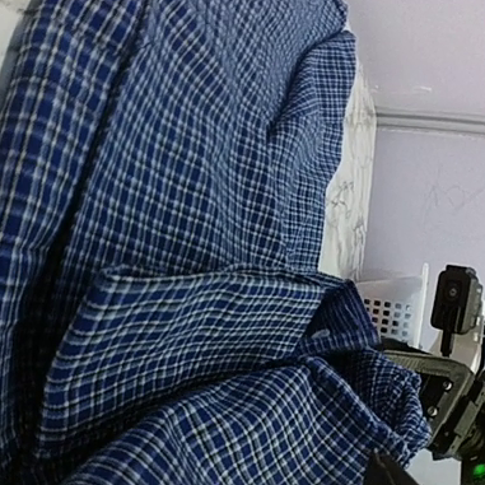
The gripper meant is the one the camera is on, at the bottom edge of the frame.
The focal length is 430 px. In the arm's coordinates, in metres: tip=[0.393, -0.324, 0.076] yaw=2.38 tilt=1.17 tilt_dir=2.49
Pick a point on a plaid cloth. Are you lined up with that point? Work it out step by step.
Plaid cloth: at (169, 382)
Where the gripper would land if it went straight down: (151, 446)
Offset right in the image ≈ 0.032 m
Offset up in the image ≈ -0.003 m
Image right, in the arm's axes = (cos(yaw), sin(yaw)) = (cos(2.38), sin(2.38)) = (-0.724, 0.690)
Image up, in the arm's axes = (-sin(yaw), cos(yaw)) = (-0.690, -0.724)
Move = offset right × image right + offset up × image up = 0.032 × (-0.724, 0.690) + (-0.003) × (-0.690, -0.724) = (-0.021, 0.024) m
Target = tip + move = (0.393, -0.324) + (-0.021, 0.024) = (0.372, -0.300) m
Length of the move = √((-0.021)² + 0.024²) = 0.032 m
Lined up (within 0.02 m)? 0.032 ≥ 0.02, so no
